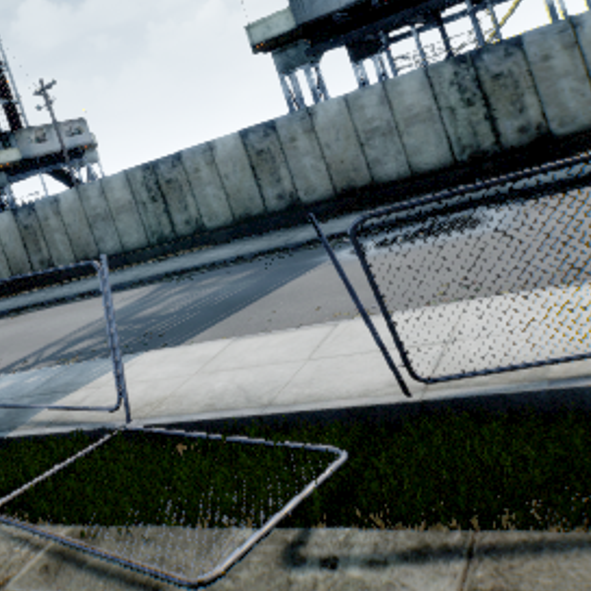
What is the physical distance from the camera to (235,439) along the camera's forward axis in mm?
7759

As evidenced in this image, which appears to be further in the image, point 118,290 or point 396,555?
point 118,290

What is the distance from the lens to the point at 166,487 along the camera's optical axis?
7103mm

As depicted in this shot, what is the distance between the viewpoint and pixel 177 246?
79.6 feet

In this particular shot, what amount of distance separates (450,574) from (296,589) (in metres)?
1.03

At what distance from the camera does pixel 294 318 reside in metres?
12.6

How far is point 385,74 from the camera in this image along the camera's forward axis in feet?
114

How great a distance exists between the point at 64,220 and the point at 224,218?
23.3ft

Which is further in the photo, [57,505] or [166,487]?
[57,505]

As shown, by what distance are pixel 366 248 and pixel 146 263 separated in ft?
34.7

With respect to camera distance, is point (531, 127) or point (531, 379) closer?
point (531, 379)

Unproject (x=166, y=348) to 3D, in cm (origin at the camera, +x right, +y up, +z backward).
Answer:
(-234, -88, -1235)

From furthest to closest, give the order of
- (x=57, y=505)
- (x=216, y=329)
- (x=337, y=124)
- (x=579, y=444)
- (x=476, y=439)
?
(x=337, y=124) → (x=216, y=329) → (x=57, y=505) → (x=476, y=439) → (x=579, y=444)

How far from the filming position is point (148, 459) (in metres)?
8.04

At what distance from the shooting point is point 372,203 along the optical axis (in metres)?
21.1

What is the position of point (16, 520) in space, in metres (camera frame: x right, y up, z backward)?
(-2.87, -2.25, -7.18)

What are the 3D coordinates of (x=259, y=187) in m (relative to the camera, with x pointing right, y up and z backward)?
(-1.25, 3.55, -22.35)

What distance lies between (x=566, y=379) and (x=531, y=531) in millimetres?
2274

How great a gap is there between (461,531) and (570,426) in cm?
172

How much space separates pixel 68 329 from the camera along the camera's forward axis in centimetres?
1807

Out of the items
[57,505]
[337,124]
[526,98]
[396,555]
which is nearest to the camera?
[396,555]

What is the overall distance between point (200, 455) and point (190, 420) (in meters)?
1.14

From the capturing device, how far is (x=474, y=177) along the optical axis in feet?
64.9
